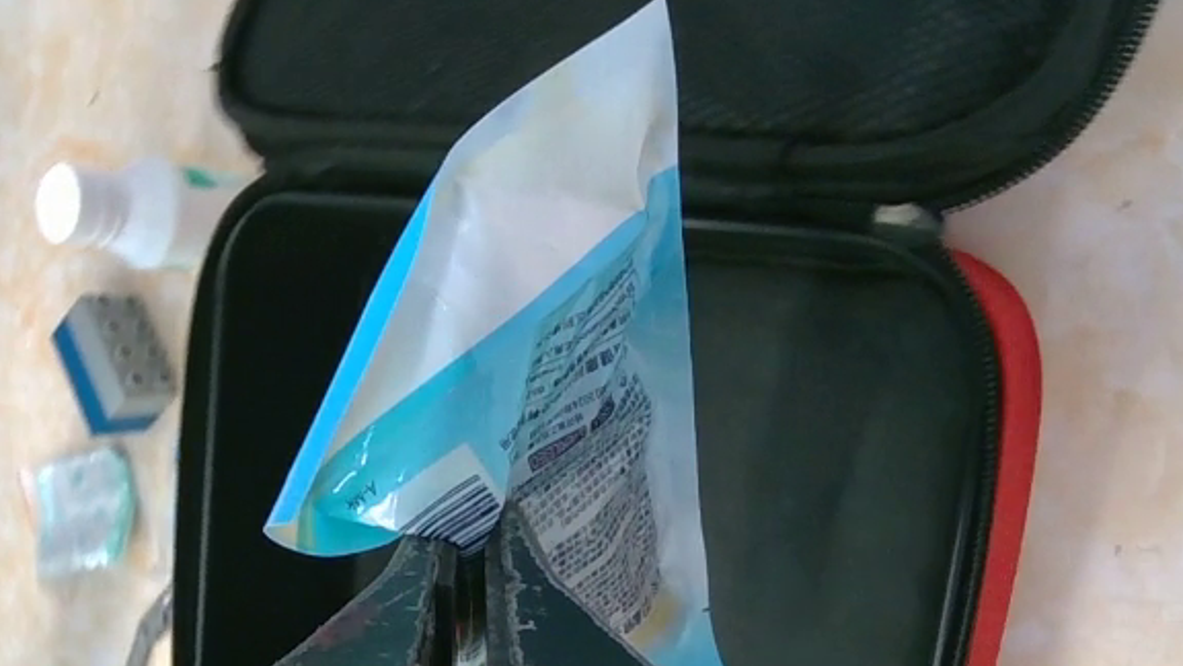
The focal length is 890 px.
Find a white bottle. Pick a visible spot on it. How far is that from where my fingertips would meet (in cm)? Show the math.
Where the fingertips would meet: pixel (478, 513), depth ≈ 14.9 cm
White bottle: pixel (140, 210), depth ≈ 34.8 cm
Ahead = object depth − fingertip depth = 34.8 − 14.9 = 19.9 cm
Right of the fingertips ≈ -13.8 cm
Down from the fingertips ≈ -9.1 cm
Distance = √(ahead² + right² + down²) = √(19.9² + (-13.8)² + (-9.1)²) = 25.9 cm
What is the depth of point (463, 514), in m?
0.13
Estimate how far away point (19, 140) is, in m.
0.54
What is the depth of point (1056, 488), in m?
0.24
